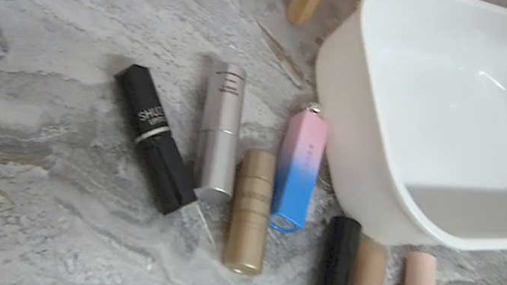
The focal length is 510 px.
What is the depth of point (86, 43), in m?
0.284
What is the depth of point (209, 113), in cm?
28.6
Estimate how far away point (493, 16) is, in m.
0.375
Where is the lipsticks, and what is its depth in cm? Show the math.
Pixel: (155, 136)
Opposite edges: (126, 69), (181, 208)
Size in the image = √((181 - 126)² + (208 - 69)²) = 149 px
Actual size ≈ 7.4 cm
Depth = focal length · actual size / size in the image = 510 · 7.4 / 149 = 25.3 cm
